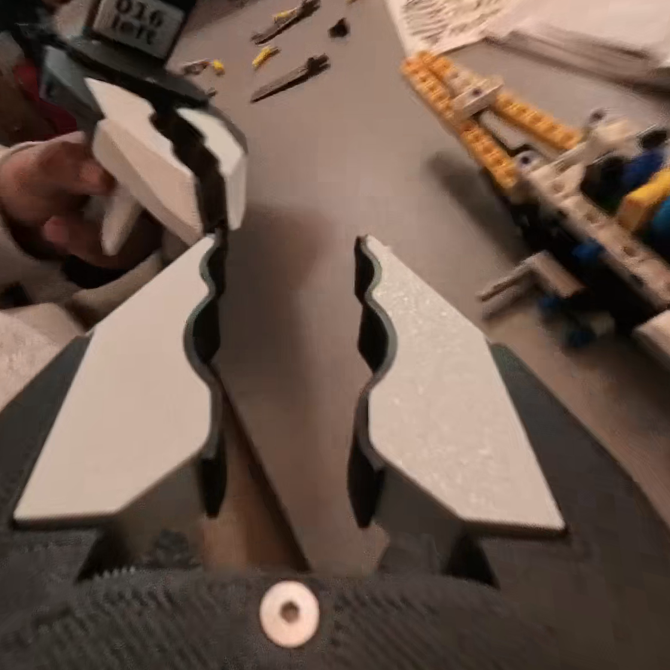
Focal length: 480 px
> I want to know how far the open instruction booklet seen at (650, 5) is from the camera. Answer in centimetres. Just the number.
25.7
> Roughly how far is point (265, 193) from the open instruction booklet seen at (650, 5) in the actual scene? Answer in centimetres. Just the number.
23.2
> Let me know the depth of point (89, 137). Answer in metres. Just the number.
0.169
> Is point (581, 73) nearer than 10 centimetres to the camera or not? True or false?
false
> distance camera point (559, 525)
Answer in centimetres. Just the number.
6.8
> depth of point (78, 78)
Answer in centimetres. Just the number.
17.9
